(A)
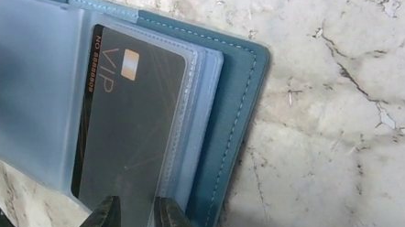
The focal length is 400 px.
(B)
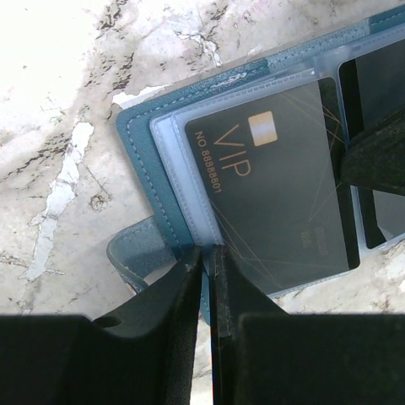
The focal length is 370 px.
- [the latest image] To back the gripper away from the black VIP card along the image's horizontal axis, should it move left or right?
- Left.
